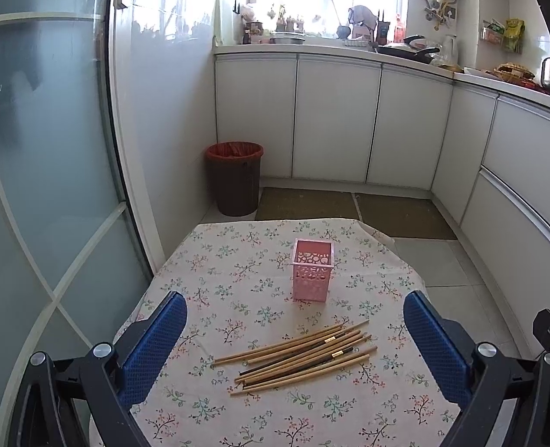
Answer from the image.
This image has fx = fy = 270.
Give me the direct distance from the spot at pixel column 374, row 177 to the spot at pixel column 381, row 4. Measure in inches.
approximately 50.6 inches
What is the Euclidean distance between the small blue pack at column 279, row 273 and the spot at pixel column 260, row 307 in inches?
no small blue pack in view
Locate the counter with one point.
column 340, row 436
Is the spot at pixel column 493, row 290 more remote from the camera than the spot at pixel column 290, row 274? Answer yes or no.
yes
